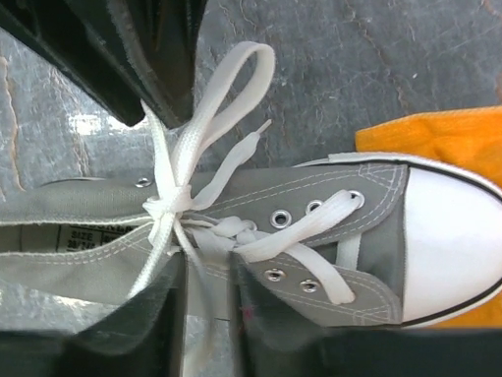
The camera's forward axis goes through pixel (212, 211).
**Locate the shoe relative to the gripper fingertips. Express the answer as x, y, z in inches on the camera axes x forward, y left, z up.**
(0.8, -2.7, 0.3)

**How far and in which direction is the knot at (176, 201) from the gripper's fingertips? Give it as x, y, z in inches using camera axes x forward, y left, z up.**
(-0.5, 0.4, 1.0)

